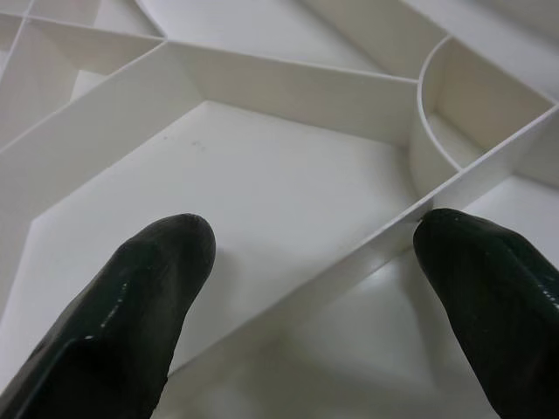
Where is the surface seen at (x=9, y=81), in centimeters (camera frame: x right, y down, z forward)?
(-12.4, -5.8, 16.0)

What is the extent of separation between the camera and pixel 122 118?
0.497 ft

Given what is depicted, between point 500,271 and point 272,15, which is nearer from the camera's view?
point 500,271

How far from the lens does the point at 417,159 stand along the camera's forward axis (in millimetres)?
114

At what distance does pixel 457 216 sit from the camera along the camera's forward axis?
0.277 feet

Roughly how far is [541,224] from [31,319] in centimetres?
17.5

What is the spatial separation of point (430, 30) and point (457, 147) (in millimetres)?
39

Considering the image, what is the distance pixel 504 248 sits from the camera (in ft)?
0.219

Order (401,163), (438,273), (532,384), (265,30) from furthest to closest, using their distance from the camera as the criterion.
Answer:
(265,30) → (401,163) → (438,273) → (532,384)

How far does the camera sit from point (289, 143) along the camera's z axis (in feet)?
0.462

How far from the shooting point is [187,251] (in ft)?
0.266

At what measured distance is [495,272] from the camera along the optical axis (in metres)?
0.065

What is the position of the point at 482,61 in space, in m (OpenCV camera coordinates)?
(0.058, -0.043, 0.101)

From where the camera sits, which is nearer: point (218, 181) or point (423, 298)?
point (423, 298)

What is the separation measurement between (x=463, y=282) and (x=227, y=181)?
0.093 meters

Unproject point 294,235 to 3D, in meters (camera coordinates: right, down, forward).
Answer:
(0.004, 0.009, 0.120)

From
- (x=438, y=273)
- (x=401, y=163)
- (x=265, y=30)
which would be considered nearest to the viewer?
(x=438, y=273)

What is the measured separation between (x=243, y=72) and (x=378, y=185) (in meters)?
0.068

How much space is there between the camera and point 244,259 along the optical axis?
0.118 metres

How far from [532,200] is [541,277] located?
0.200 feet

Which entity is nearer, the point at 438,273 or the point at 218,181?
the point at 438,273

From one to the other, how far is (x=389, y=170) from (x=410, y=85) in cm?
3.0

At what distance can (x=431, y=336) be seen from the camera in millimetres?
99
